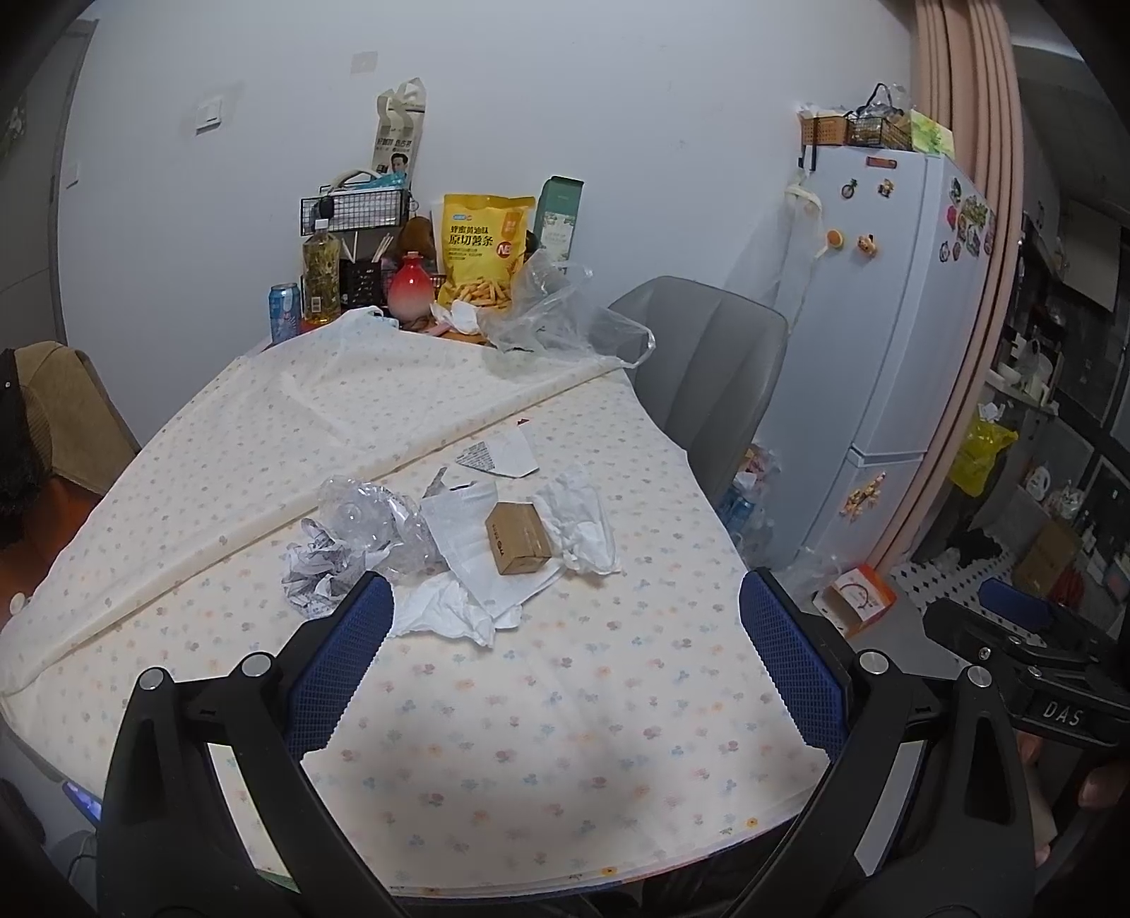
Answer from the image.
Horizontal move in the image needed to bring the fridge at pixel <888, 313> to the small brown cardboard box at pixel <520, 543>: left.
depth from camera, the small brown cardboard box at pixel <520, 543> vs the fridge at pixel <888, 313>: closer
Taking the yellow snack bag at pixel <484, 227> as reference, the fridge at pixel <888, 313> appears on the right side in the photo.
